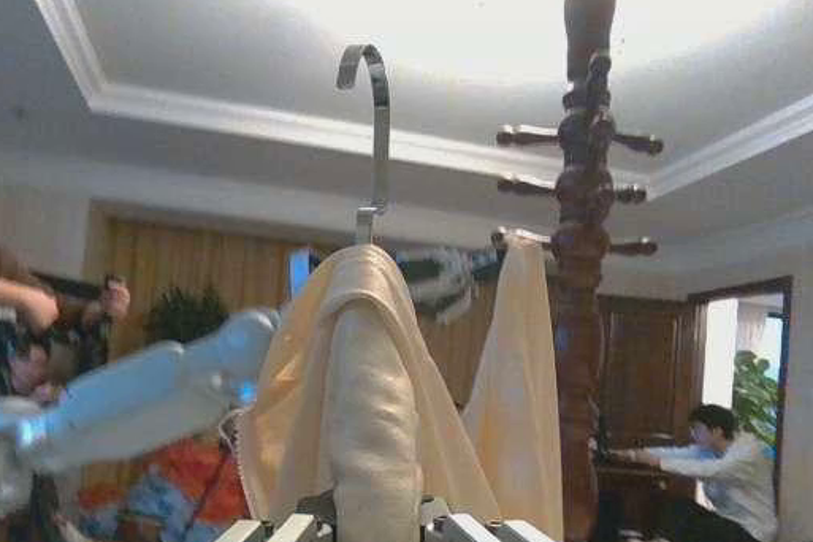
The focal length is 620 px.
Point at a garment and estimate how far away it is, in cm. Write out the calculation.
Pixel: (734, 477)
Opposite edges: (709, 498), (755, 439)
Apparent size = sqrt((755 - 709)^2 + (498 - 439)^2) = 75 px
Actual size ≈ 41.3 cm
Depth = focal length * actual size / apparent size = 620 * 41.3 / 75 = 341.4 cm
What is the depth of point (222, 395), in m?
0.64
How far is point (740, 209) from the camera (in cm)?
409.6
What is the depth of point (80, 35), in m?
2.81
